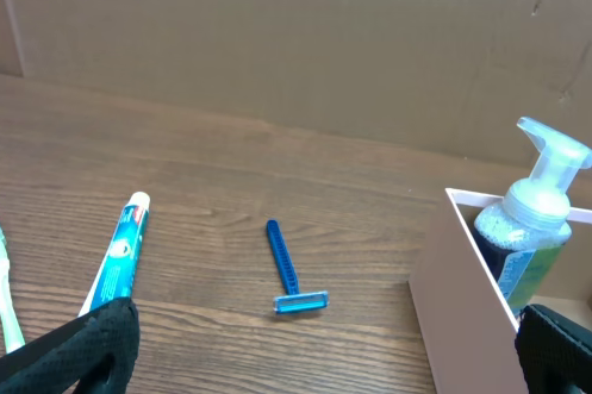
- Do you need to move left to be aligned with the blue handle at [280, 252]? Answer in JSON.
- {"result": true}
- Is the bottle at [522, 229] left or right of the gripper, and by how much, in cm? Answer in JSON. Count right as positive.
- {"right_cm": 13.4}
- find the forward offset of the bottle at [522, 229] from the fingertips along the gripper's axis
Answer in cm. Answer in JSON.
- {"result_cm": 15.8}
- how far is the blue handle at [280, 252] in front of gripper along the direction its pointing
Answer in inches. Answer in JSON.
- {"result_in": 8.5}
